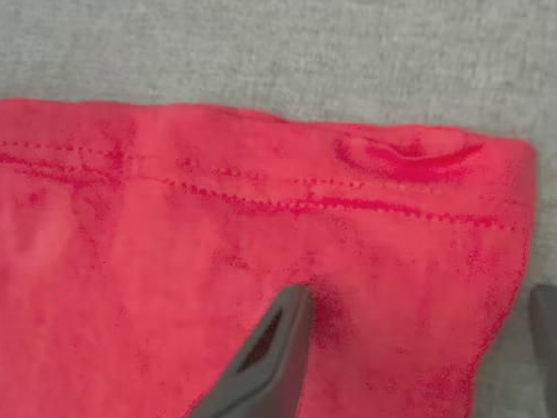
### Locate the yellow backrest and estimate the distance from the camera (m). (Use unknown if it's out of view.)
unknown

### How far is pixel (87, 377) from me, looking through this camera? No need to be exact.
0.15 metres

